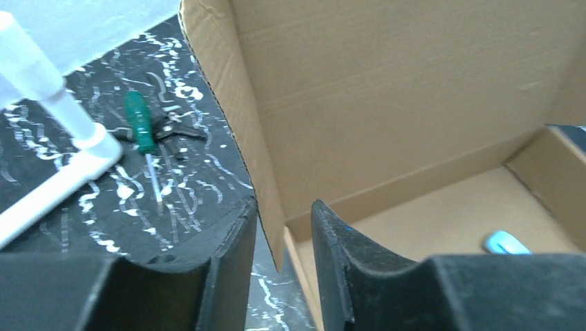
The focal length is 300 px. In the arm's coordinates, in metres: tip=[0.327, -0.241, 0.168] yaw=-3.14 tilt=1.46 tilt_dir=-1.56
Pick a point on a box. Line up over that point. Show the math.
Box: pixel (389, 98)
Spot straight below the gripper: (292, 277)
Offset right in the image: about 0.068 m
Offset up in the image: about 0.077 m
Image right, in the arm's axes = (cos(yaw), sin(yaw)) = (cos(-3.14), sin(-3.14)) = (-1.000, -0.002)
Image up, in the arm's axes = (-sin(yaw), cos(yaw)) = (0.002, -1.000)
Move = offset right * image right + offset up * image up = 0.068 * (-1.000, -0.002) + 0.077 * (0.002, -1.000) = (-0.068, -0.077) m
Goal = tip + move = (0.327, -0.241) + (-0.068, -0.077) = (0.259, -0.318) m
Distance to move = sqrt((-0.068)^2 + (-0.077)^2) = 0.103 m
Lined up to begin with (within 0.02 m)? 0.103 >= 0.02, so no
